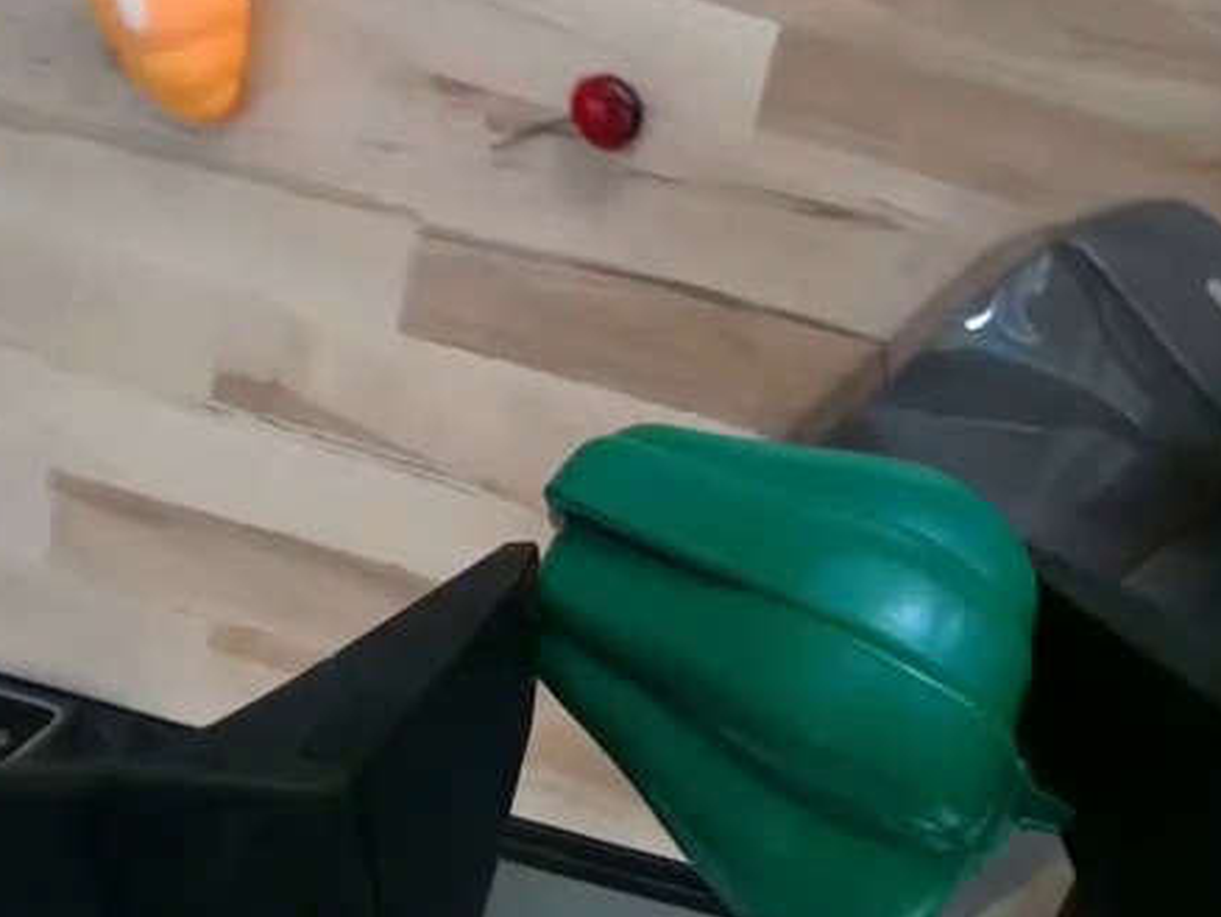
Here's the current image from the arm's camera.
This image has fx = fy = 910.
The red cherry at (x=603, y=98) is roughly 2.4 cm across.
